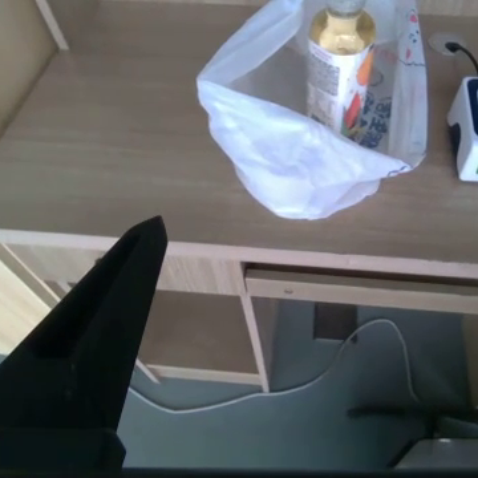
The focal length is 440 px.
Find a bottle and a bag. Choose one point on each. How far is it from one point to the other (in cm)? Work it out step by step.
Bottle: at (341, 35), depth ≈ 44.7 cm
Bag: at (307, 171), depth ≈ 42.5 cm
Offset in the image plane ≈ 14.9 cm
Depth offset = 44.7 − 42.5 = 2.2 cm
Distance = √(offset in the image plane² + depth offset²) = √(14.9² + 2.2²) = 15.1 cm
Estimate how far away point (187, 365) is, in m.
1.013
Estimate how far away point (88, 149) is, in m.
0.554
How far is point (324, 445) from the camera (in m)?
1.029
